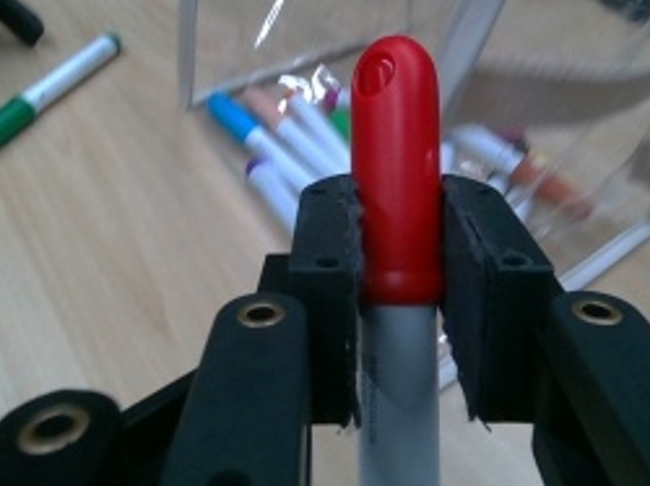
- Mirror the photo across its vertical centre line. From the green marker @ (1,126), which way is the red marker @ (393,84) now, left or right?
- Left.
- Applying a synthetic depth-of-field filter focused right near the lens, which would lose more detail, the red marker @ (393,84) or the green marker @ (1,126)?
- The green marker.
- Seen from the camera, in which direction would pushing the red marker @ (393,84) sideways first bring it nearer to the green marker @ (1,126): left or right?
- Left.
- Would a student be correct in claiming the camera is closer to the green marker @ (1,126) than to the red marker @ (393,84)?
- No.
